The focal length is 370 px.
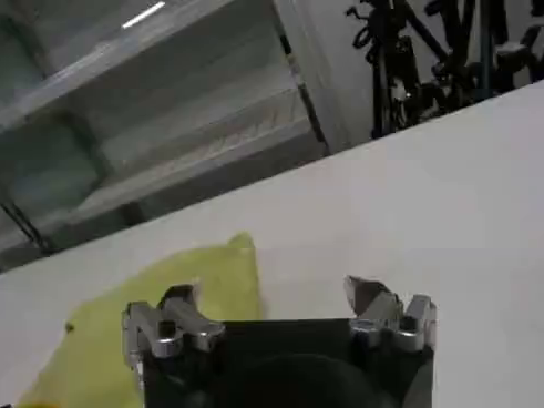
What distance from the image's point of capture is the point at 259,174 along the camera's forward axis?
1.425 meters

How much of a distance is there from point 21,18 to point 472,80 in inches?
60.03

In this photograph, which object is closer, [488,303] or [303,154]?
[488,303]

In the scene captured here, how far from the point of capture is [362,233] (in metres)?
0.357

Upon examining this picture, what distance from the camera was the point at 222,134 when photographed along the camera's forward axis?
4.029 ft

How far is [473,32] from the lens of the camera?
3.230ft

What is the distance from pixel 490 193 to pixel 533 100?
0.189 metres

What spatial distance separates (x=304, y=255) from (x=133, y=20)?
1.260 m

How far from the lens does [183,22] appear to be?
2.981 ft

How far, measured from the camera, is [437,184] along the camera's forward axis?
1.222 ft

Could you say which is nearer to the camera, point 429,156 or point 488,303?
point 488,303

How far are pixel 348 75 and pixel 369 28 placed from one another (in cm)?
31.3

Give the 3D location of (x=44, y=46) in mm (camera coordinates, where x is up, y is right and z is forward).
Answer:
(591, -853, 1362)

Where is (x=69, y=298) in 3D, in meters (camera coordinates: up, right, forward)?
(-0.136, -0.291, 0.516)

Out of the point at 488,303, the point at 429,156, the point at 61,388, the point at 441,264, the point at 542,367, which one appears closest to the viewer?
the point at 542,367

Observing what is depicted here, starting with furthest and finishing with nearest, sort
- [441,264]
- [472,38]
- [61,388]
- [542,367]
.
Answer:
[472,38] > [61,388] > [441,264] > [542,367]

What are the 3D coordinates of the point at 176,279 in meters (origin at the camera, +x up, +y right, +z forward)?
(-0.082, -0.104, 0.395)

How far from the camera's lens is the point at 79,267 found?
0.602 meters

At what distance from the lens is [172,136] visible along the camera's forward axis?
1.439 metres

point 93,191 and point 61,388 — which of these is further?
point 93,191

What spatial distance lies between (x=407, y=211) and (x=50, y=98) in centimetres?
107.2

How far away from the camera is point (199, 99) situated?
4.438ft

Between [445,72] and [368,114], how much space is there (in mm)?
412
